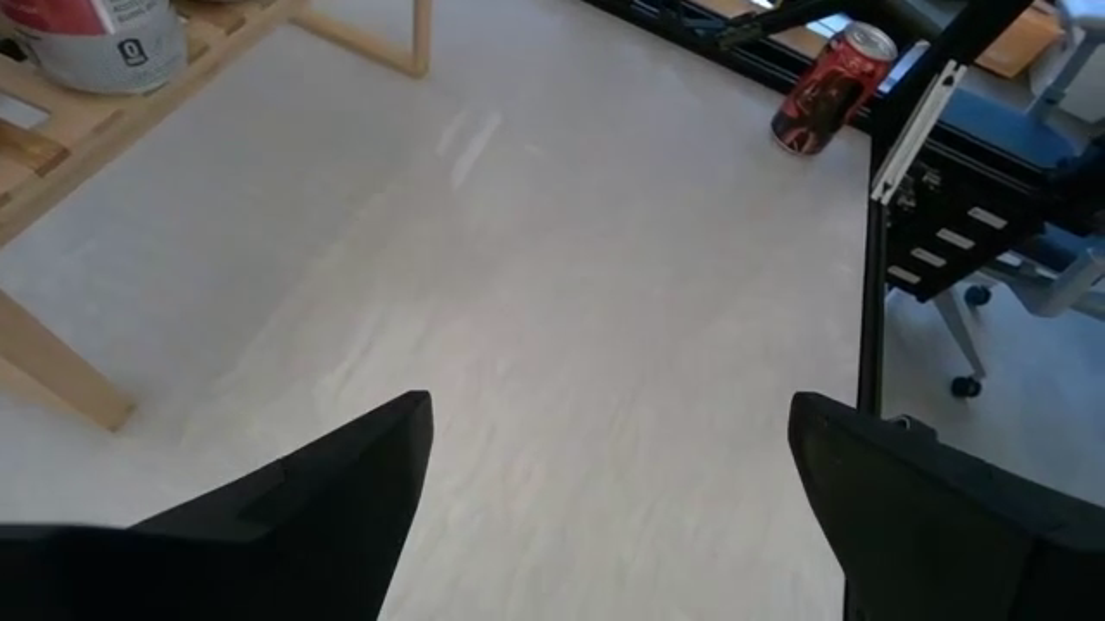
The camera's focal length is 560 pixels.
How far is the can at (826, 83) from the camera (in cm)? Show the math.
Physical span ≈ 6.3 cm
Edge pixels: (808, 70), (859, 109)
Span in pixels = √((859 − 808)² + (109 − 70)²) = 64 px
Depth = focal length × physical span ÷ span in pixels = 560 × 6.3 ÷ 64 = 55.1 cm
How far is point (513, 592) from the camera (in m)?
0.334
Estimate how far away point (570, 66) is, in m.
0.587
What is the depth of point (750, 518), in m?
0.393
